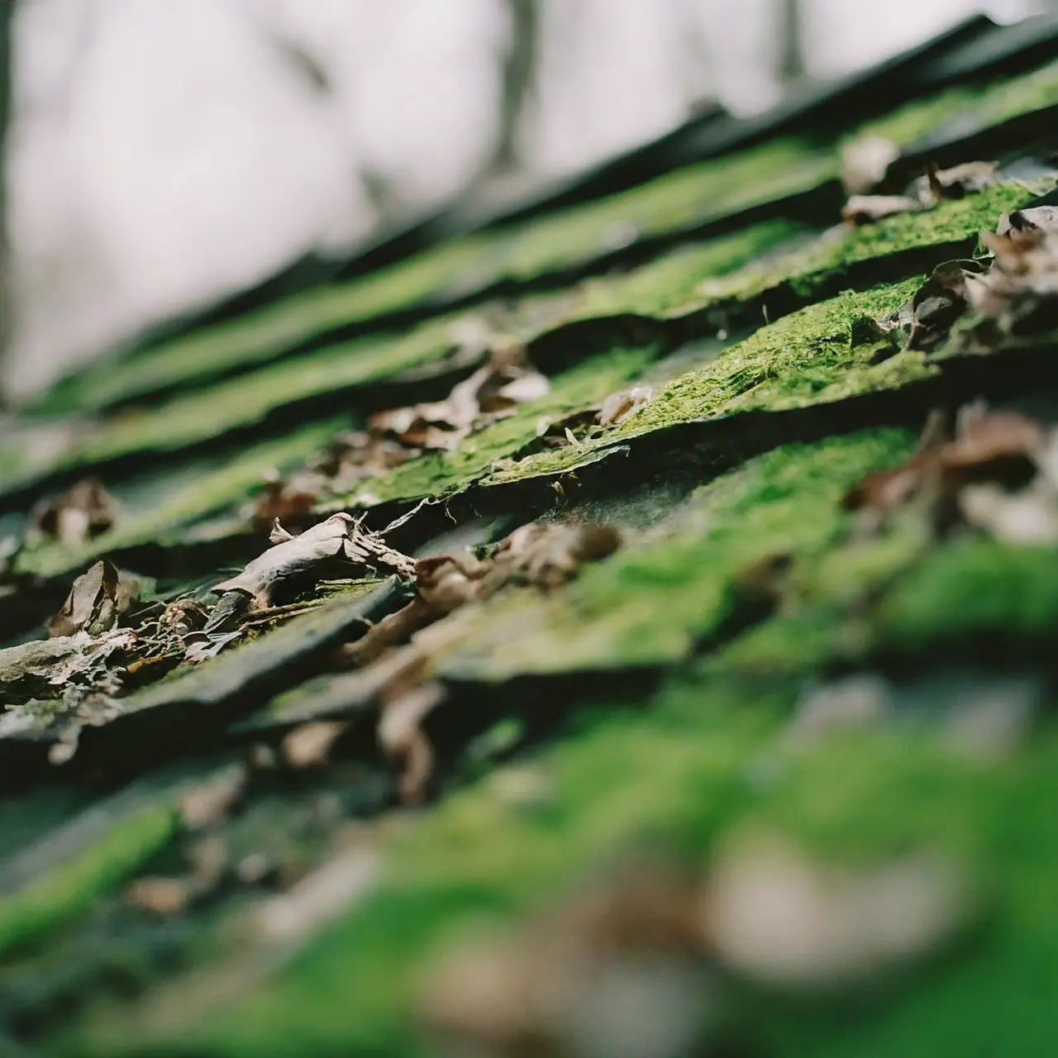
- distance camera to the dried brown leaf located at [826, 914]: 0.361 m
